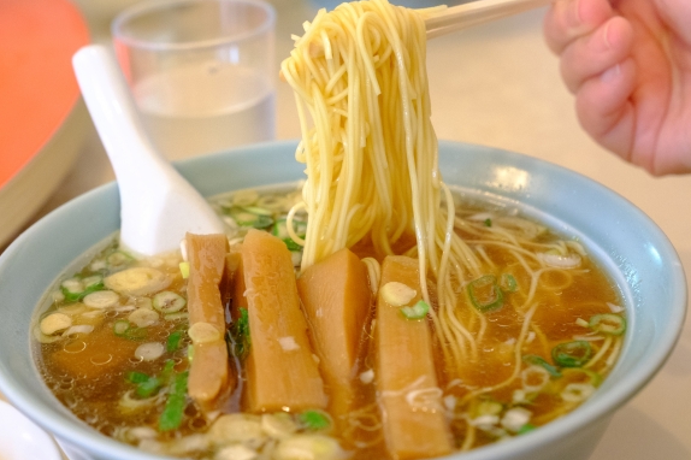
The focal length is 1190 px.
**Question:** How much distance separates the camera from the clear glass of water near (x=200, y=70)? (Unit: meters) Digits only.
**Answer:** 0.552

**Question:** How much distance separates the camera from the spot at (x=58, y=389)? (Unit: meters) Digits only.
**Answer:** 0.369

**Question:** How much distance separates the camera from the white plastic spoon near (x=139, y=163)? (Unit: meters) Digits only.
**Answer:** 0.452

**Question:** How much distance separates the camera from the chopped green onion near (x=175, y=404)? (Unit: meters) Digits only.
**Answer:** 0.359

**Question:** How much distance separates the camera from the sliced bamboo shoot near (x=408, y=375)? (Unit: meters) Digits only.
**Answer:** 0.360

